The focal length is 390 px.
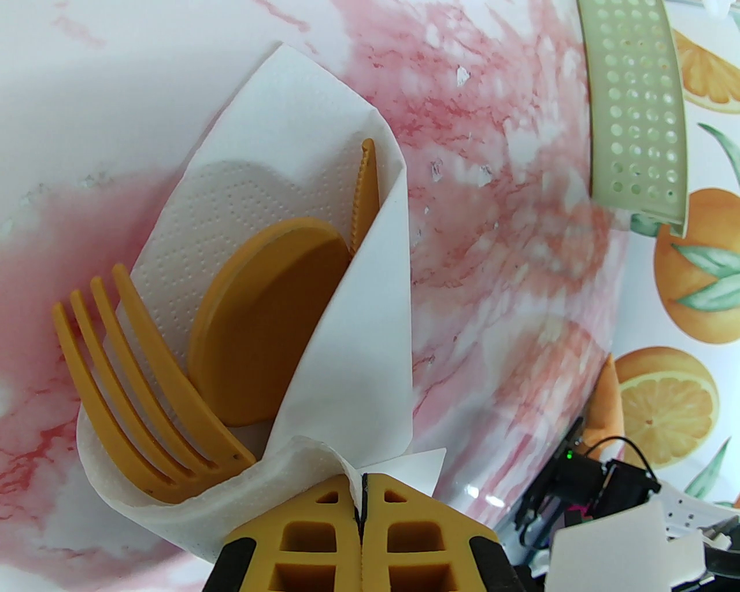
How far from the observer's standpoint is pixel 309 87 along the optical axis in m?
0.075

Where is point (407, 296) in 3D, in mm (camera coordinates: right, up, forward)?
(11, 0, 89)

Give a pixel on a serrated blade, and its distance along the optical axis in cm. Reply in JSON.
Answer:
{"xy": [365, 191], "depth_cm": 8.7}

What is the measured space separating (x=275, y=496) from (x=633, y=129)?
1.005ft

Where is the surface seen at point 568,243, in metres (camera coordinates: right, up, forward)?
(0.138, 0.036, 0.229)

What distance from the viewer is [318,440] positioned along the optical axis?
0.084 m

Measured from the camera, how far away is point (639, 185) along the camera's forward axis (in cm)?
21.8

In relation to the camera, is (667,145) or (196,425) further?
(667,145)

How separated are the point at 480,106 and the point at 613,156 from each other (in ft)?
0.608

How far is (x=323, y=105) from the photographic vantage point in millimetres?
79

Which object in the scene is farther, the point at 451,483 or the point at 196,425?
the point at 451,483

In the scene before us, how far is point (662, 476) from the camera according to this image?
53.3 cm

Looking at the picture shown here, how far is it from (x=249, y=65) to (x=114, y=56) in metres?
0.028

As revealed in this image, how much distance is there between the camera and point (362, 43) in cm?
8.2

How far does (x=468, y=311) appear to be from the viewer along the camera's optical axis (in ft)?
0.475

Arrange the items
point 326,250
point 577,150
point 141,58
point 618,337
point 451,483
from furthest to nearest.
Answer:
point 618,337 → point 577,150 → point 451,483 → point 326,250 → point 141,58

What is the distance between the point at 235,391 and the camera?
0.073 metres

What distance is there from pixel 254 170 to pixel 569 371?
13.32 inches

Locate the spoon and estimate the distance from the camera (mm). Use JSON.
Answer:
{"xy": [266, 324], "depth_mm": 76}
